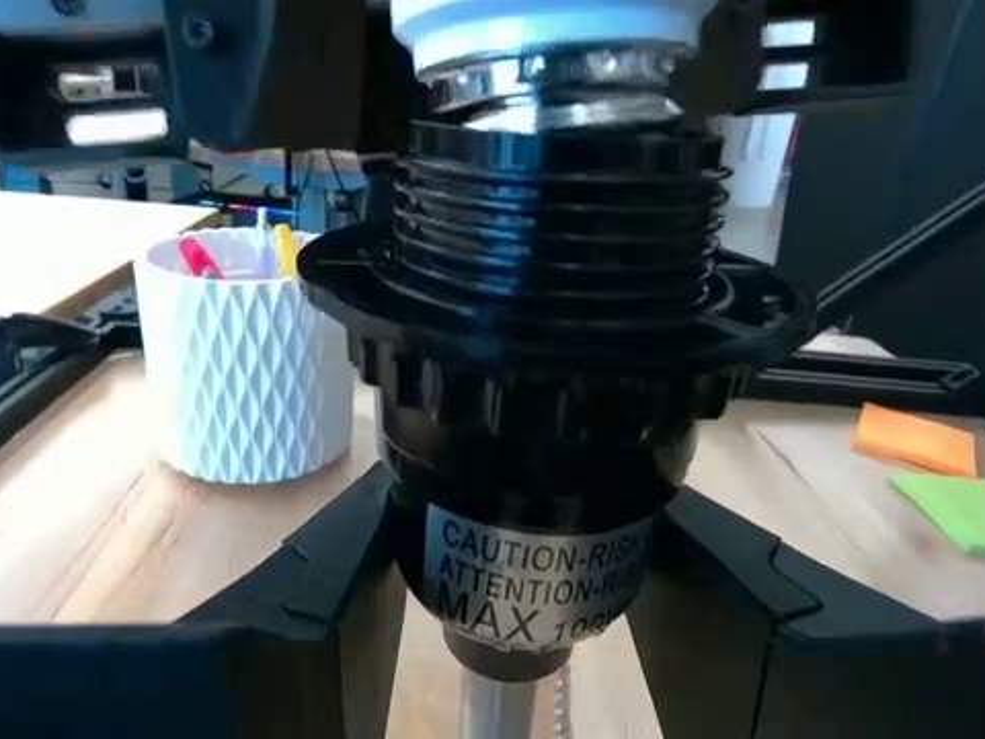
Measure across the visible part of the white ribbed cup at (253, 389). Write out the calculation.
Actual size ≈ 14.9 cm
Edge pixels: (214, 230), (277, 481)
Size in pixels = √((277 − 214)² + (481 − 230)²) = 259 px
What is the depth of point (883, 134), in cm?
249.8
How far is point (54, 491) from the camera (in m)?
0.361
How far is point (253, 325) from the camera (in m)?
0.335
